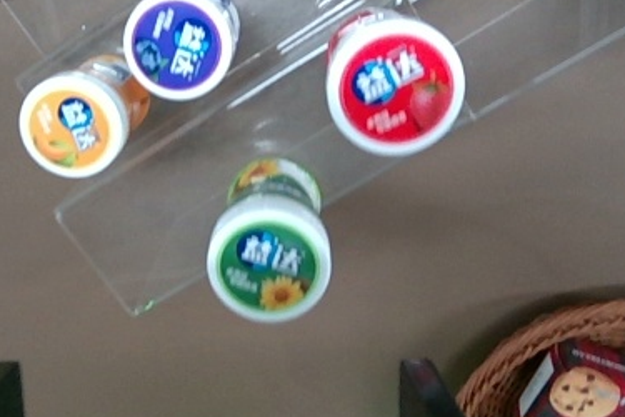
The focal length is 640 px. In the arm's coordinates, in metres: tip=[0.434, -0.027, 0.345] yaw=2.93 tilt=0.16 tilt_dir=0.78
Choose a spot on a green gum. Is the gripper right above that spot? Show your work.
Green gum: pixel (270, 252)
Going straight down, the gripper lands at: (286, 96)
Error right in the image ~ 0.004 m
Error up in the image ~ -0.026 m
Image right, in the arm's axes = (cos(yaw), sin(yaw)) = (cos(2.93), sin(2.93)) = (-0.978, 0.210)
Image up, in the arm's axes = (-sin(yaw), cos(yaw)) = (-0.210, -0.978)
Move = error right * image right + error up * image up = 0.004 * (-0.978, 0.210) + (-0.026) * (-0.210, -0.978) = (0.002, 0.026) m
Target = tip + move = (0.434, -0.027) + (0.002, 0.026) = (0.436, -0.001) m
Distance to move = sqrt(0.002**2 + 0.026**2) = 0.026 m
Lined up (within 0.02 m)? 0.026 >= 0.02, so no
